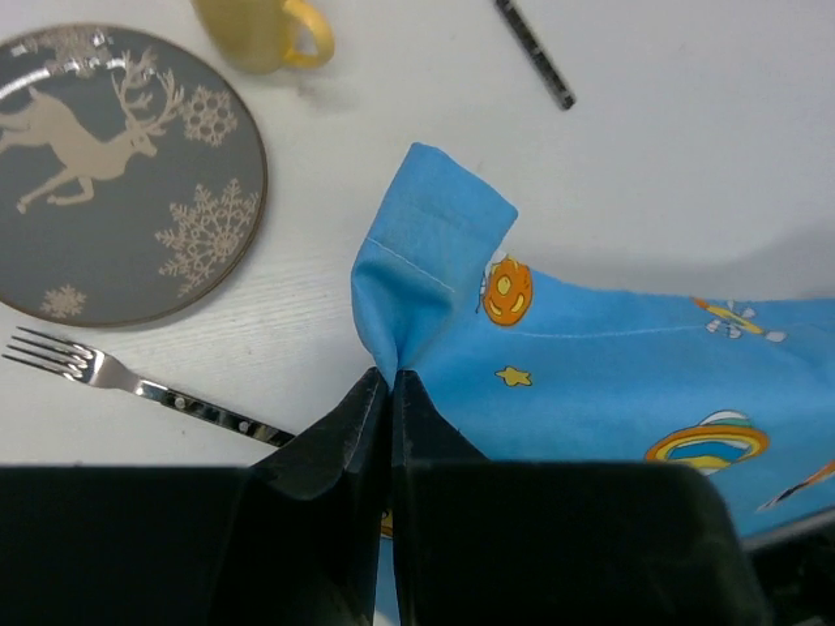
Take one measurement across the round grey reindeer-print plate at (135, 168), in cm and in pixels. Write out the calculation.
Real size ~ 20.8 cm
Opposite edges: (133, 31), (133, 322)
Apparent size = 322 - 31 = 291 px
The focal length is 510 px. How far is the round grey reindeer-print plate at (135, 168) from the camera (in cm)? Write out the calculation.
Depth = focal length * real size / apparent size = 510 * 20.8 / 291 = 36.5 cm
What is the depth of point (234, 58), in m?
0.372
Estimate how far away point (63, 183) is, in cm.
35.0
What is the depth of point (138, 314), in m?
0.342
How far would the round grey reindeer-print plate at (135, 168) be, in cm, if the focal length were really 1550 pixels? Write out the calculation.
Depth = focal length * real size / apparent size = 1550 * 20.8 / 291 = 110.8 cm
